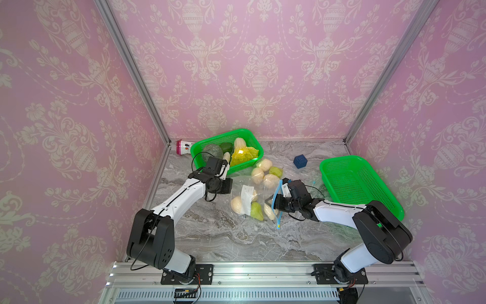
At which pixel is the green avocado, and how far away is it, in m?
(225, 147), 1.116 m
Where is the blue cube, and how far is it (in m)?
(300, 161), 1.057 m
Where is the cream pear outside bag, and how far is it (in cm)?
(265, 164), 103.3 cm
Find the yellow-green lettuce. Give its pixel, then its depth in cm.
(240, 155), 101.5 cm
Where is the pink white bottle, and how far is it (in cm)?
(182, 147), 109.4 cm
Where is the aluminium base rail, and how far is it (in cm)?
(408, 287), 72.6 cm
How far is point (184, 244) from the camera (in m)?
0.828
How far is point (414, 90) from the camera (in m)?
0.775
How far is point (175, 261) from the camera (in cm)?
56.2
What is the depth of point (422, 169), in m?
0.738
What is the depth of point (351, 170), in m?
1.047
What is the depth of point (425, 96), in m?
0.730
